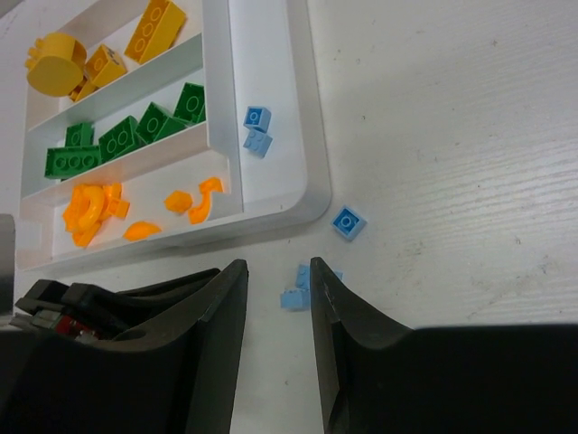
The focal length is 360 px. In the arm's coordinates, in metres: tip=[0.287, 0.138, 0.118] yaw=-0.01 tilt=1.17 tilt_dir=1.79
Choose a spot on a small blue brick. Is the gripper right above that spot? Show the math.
Small blue brick: at (348, 223)
Going straight down, the gripper lands at: (354, 279)
Gap right in the picture ≈ 0.001 m
Gap up in the picture ≈ 0.035 m
Picture right, in the arm's axes = (cos(yaw), sin(yaw)) = (cos(-0.01), sin(-0.01)) = (1.000, -0.010)
Picture up, in the arm's axes = (-sin(yaw), cos(yaw)) = (0.010, 1.000)
Move = gap right × picture right + gap up × picture up = 0.001 × (1.000, -0.010) + 0.035 × (0.010, 1.000) = (0.001, 0.035) m
Goal = tip + move = (0.287, 0.138) + (0.001, 0.035) = (0.288, 0.173) m
Length of the move = √(0.001² + 0.035²) = 0.035 m
Lined up (within 0.02 m)? 0.035 ≥ 0.02, so no
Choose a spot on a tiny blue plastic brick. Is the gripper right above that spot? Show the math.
Tiny blue plastic brick: at (257, 117)
Going straight down, the gripper lands at: (354, 279)
Gap right in the picture ≈ -0.061 m
Gap up in the picture ≈ 0.122 m
Picture right, in the arm's axes = (cos(yaw), sin(yaw)) = (cos(-0.01), sin(-0.01)) = (1.000, -0.010)
Picture up, in the arm's axes = (-sin(yaw), cos(yaw)) = (0.010, 1.000)
Move = gap right × picture right + gap up × picture up = -0.061 × (1.000, -0.010) + 0.122 × (0.010, 1.000) = (-0.060, 0.123) m
Goal = tip + move = (0.287, 0.138) + (-0.060, 0.123) = (0.227, 0.261) m
Length of the move = √((-0.060)² + 0.123²) = 0.137 m
Lined up (within 0.02 m)? 0.137 ≥ 0.02, so no
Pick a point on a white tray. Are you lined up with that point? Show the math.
White tray: at (251, 61)
Going straight down, the gripper lands at: (354, 279)
Gap right in the picture ≈ -0.073 m
Gap up in the picture ≈ 0.181 m
Picture right, in the arm's axes = (cos(yaw), sin(yaw)) = (cos(-0.01), sin(-0.01)) = (1.000, -0.010)
Picture up, in the arm's axes = (-sin(yaw), cos(yaw)) = (0.010, 1.000)
Move = gap right × picture right + gap up × picture up = -0.073 × (1.000, -0.010) + 0.181 × (0.010, 1.000) = (-0.071, 0.182) m
Goal = tip + move = (0.287, 0.138) + (-0.071, 0.182) = (0.216, 0.320) m
Length of the move = √((-0.071)² + 0.182²) = 0.195 m
Lined up (within 0.02 m)? 0.195 ≥ 0.02, so no
